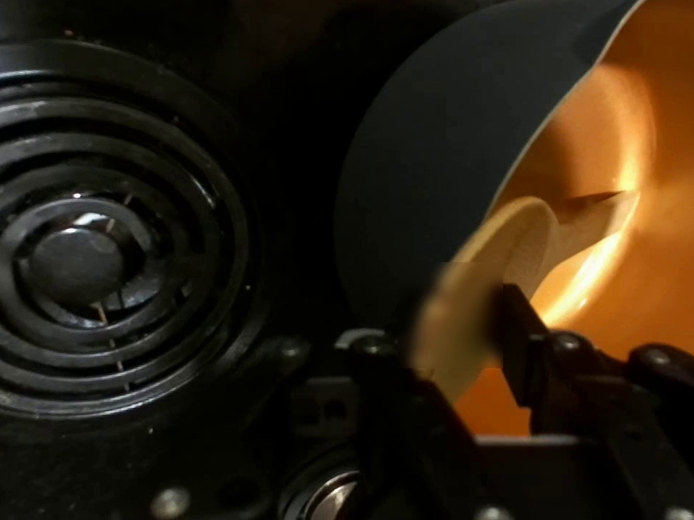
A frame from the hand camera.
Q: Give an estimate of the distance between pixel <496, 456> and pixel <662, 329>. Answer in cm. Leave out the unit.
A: 29.2
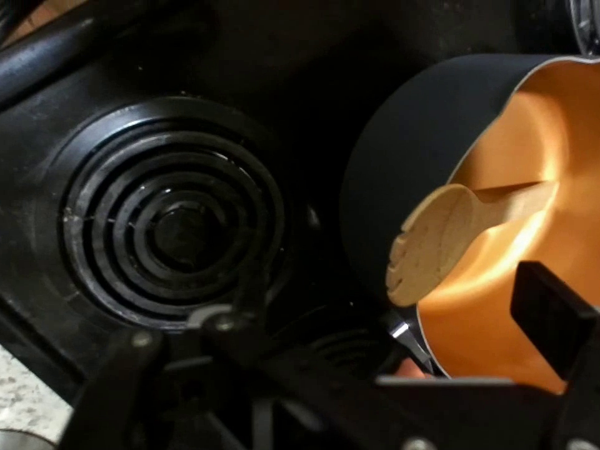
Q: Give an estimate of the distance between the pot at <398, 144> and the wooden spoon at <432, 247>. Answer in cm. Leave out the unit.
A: 7.4
